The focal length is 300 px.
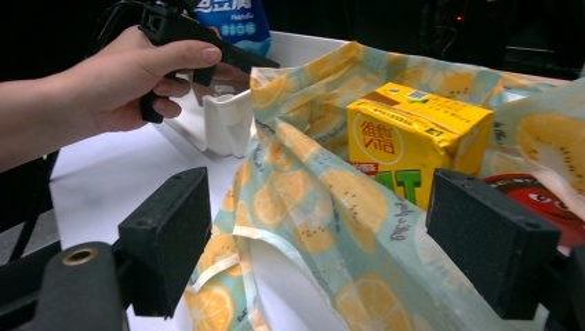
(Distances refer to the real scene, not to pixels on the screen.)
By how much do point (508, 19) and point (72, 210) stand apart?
5.639ft

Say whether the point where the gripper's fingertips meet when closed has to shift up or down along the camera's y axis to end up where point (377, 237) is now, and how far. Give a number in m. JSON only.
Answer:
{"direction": "down", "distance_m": 0.025}

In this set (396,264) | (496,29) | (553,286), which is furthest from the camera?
(496,29)

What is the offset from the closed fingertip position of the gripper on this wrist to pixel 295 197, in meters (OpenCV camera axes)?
(-0.006, 0.016, 0.090)

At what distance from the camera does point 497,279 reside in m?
0.069

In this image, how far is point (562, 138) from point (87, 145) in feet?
1.686

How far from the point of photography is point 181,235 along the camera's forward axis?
73 mm

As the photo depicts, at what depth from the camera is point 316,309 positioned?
18.9 centimetres

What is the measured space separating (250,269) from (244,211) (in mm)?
42

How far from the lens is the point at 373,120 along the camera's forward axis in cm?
16.4

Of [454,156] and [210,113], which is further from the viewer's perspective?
[210,113]

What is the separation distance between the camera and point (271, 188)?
22.6 centimetres

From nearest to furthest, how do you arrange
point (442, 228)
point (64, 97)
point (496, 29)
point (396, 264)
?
point (442, 228), point (396, 264), point (64, 97), point (496, 29)

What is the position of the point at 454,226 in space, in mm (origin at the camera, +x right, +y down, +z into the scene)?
(46, 17, 83)

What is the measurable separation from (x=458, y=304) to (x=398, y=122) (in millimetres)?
87

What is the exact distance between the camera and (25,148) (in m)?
0.258

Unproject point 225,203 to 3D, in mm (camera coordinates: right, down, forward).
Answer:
(-54, 31, 244)

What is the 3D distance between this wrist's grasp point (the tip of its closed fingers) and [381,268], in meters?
0.053

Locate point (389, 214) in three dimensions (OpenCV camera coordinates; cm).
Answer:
(4.4, 2.2, 13.3)

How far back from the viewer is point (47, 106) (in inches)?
9.76

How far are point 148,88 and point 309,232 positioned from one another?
0.671 ft

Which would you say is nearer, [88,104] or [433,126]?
[433,126]

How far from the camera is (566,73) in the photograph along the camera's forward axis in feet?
5.335

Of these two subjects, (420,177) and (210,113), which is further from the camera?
(210,113)

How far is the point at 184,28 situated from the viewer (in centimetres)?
26.6

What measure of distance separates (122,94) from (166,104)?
0.145 feet

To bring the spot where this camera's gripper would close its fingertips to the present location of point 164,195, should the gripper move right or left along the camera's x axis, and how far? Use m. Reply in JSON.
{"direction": "left", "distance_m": 0.041}
